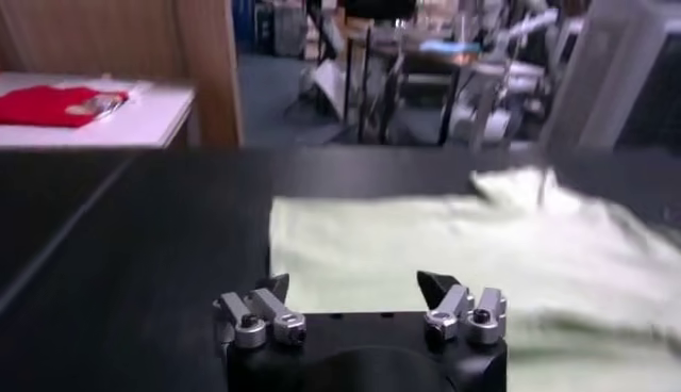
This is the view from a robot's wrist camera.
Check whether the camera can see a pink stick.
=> No.
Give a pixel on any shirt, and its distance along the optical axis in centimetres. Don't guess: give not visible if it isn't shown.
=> (426, 245), 45.2 cm
